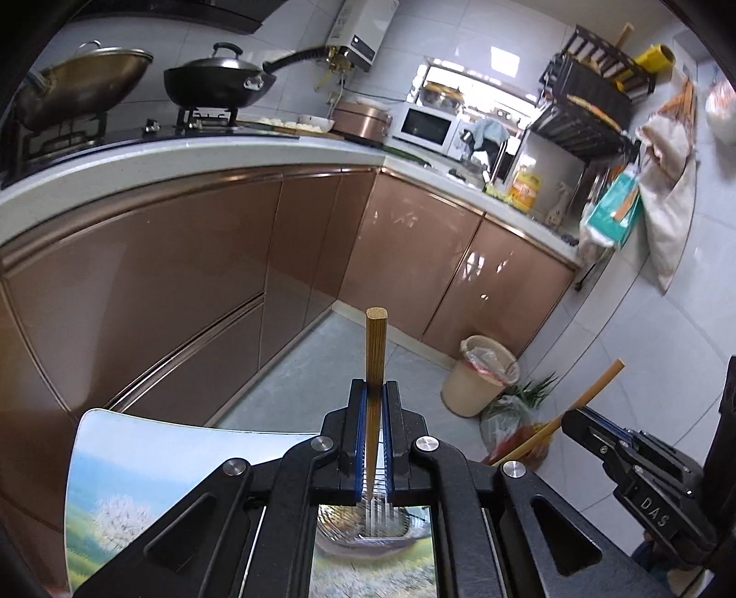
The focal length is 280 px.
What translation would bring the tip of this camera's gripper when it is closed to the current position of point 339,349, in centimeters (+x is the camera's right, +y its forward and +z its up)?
(-15.0, 111.1, -12.4)

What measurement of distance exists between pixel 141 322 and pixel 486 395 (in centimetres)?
111.5

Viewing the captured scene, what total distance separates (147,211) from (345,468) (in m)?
0.410

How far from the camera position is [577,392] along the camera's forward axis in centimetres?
81.3

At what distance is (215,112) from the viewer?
0.516 meters

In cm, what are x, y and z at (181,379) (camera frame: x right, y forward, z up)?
(-41.8, 50.4, -14.5)

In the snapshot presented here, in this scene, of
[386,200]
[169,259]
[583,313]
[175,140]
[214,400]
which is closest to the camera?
[175,140]

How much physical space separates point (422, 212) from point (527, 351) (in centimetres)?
74.5

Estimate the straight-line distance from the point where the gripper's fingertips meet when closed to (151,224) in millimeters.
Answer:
391

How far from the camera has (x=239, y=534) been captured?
0.151ft

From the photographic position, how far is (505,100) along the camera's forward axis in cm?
119.8

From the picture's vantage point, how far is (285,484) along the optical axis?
0.199 feet

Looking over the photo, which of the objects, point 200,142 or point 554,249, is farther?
point 554,249

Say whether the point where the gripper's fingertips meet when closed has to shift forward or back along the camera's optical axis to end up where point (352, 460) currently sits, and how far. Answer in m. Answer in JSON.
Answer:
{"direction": "back", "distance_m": 0.057}

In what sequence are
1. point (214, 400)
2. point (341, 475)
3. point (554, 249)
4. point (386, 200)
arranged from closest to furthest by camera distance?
1. point (341, 475)
2. point (214, 400)
3. point (554, 249)
4. point (386, 200)

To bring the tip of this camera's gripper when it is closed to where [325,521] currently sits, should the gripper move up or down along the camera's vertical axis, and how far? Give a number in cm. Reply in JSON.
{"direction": "down", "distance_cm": 19.2}

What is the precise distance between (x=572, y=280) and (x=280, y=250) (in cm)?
105.5

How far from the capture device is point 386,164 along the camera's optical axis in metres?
1.003

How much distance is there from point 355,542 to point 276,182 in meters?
0.627

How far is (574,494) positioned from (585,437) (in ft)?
2.474

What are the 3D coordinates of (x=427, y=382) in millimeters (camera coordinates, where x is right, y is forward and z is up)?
(241, 1243, -310)

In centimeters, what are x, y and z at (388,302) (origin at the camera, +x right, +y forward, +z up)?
(6.7, 128.8, 5.0)

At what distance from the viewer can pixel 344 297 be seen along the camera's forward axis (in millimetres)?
1370

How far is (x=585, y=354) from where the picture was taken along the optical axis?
853 millimetres

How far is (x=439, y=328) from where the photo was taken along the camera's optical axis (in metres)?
1.253

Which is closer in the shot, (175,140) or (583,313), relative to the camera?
(175,140)

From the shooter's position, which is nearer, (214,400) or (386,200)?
(214,400)
